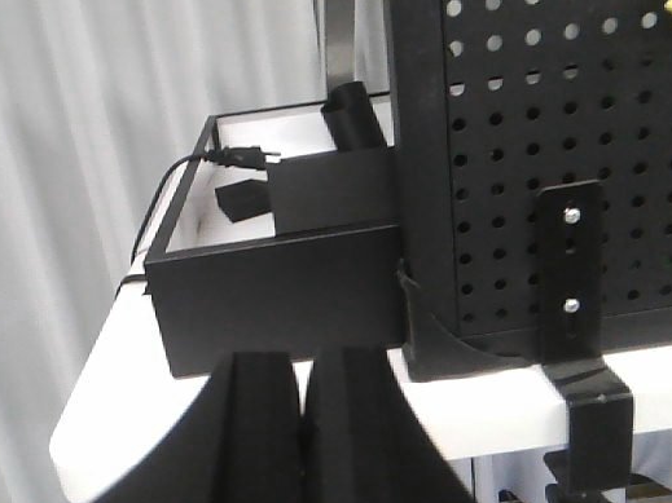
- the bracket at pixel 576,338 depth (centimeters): 32.3
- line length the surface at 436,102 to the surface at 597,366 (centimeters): 15.4
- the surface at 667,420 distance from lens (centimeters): 31.8
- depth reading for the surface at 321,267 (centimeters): 33.4
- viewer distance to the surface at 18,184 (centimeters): 95.7
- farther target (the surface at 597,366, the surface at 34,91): surface at 34,91
